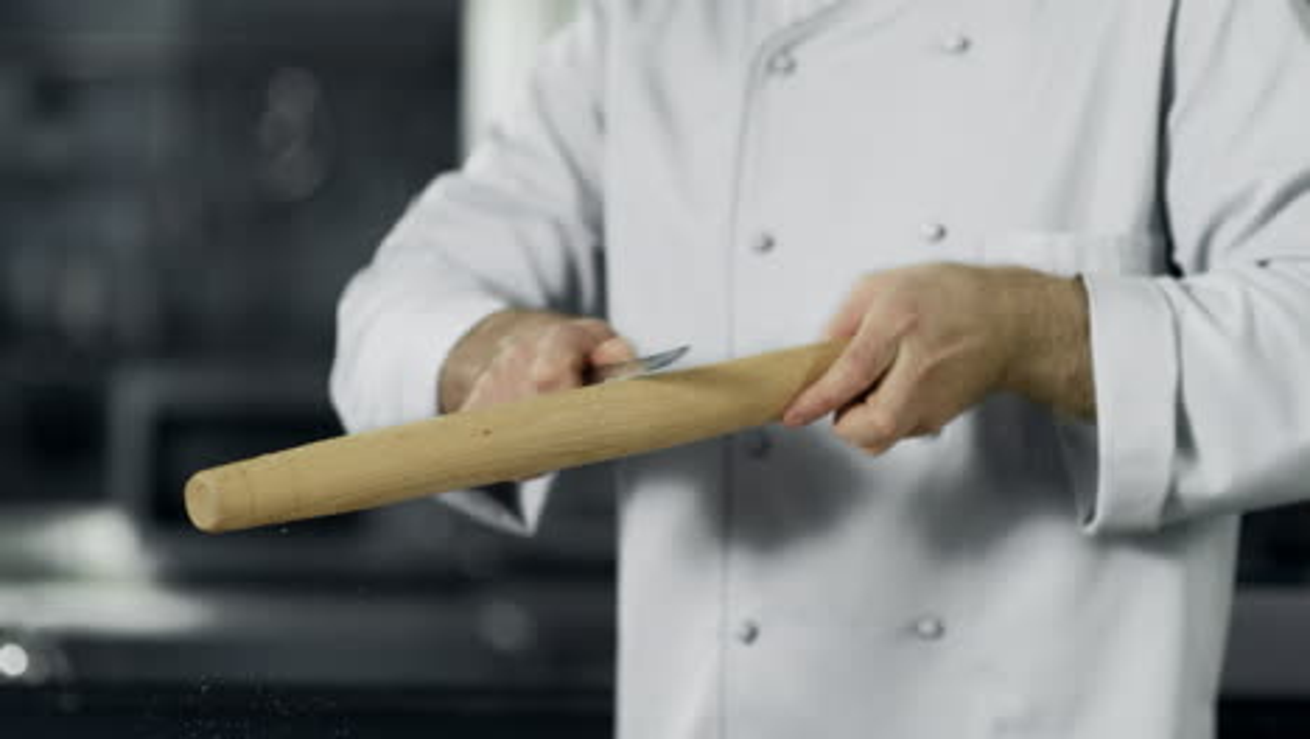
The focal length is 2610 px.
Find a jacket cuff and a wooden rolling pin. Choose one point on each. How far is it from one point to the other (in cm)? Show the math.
Jacket cuff: at (1132, 404), depth ≈ 150.9 cm
Wooden rolling pin: at (508, 443), depth ≈ 134.8 cm
Difference in the image plane ≈ 35.3 cm
Depth difference = 150.9 - 134.8 = 16.1 cm
Total distance = √(difference in the image plane² + depth difference²) = √(35.3² + 16.1²) = 38.8 cm
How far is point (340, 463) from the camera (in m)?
1.30
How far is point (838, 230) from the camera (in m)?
1.69
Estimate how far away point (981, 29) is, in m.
1.69
